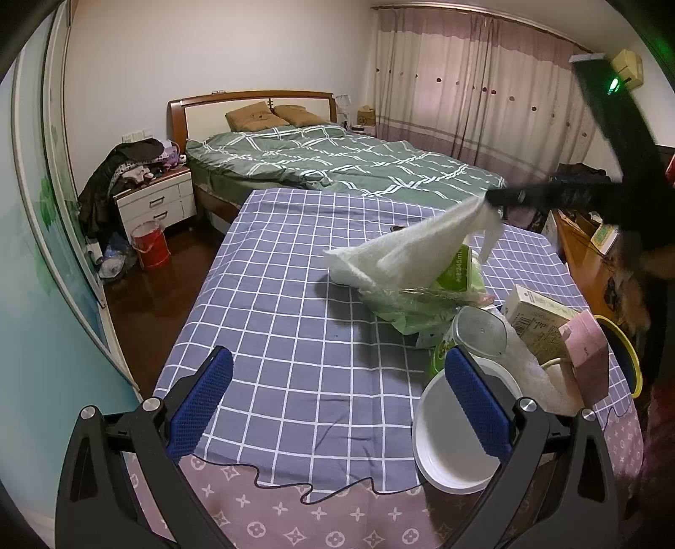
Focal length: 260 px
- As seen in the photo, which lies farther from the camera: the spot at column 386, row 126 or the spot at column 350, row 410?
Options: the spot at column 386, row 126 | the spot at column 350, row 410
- the spot at column 386, row 126
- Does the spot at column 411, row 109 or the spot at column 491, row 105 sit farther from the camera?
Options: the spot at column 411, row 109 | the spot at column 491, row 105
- the spot at column 411, row 109
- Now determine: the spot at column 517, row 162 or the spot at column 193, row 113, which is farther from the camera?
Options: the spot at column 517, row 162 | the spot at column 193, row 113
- the spot at column 517, row 162
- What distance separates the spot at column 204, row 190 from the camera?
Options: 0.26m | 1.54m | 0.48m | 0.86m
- 1.54m
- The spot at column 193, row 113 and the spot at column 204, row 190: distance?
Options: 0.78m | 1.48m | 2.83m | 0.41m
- 0.78m
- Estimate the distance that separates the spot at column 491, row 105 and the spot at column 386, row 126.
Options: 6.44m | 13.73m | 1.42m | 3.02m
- 1.42m
